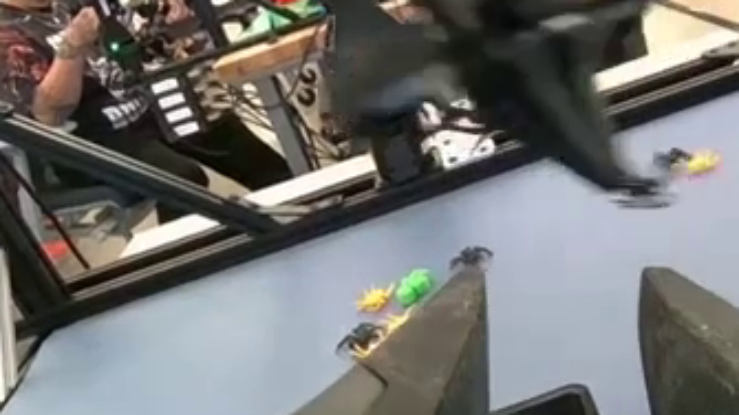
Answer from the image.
- is the camera less than 2 m away from point (16, 257)
- yes
- Next, the distance between point (292, 294) and point (557, 325). Reply in plain English.
- About 0.245 m apart.
- Depth reading at point (583, 76)? Reply in plain English.
- Depth: 0.314 m.
- Camera-to-point (290, 153) range? Reply in plain English.
- The camera is 2.018 m from point (290, 153).
- Check whether the distance from the camera to point (557, 318) exceeds 0.2 m.
- yes
- Estimate depth: point (210, 369). Reply in plain English.
- It's roughly 0.547 m from the lens.
